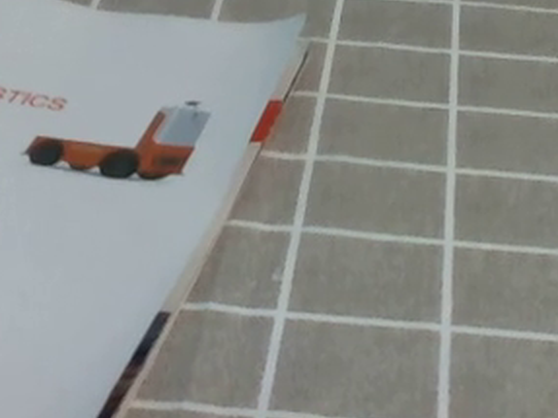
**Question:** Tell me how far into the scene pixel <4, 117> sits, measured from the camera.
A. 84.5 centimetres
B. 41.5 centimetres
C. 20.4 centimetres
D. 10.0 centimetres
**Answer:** B

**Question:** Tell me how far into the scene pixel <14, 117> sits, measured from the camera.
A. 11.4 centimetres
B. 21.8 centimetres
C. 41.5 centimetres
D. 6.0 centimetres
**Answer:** C

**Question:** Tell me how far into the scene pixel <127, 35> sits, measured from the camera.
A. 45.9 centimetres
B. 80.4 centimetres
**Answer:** A

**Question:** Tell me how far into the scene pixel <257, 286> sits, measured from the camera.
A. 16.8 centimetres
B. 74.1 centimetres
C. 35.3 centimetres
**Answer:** C

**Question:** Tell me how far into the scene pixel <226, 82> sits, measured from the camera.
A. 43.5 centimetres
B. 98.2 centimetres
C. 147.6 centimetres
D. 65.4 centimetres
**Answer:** A

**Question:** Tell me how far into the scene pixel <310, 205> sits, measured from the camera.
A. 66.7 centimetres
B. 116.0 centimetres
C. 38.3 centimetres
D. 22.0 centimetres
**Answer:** C

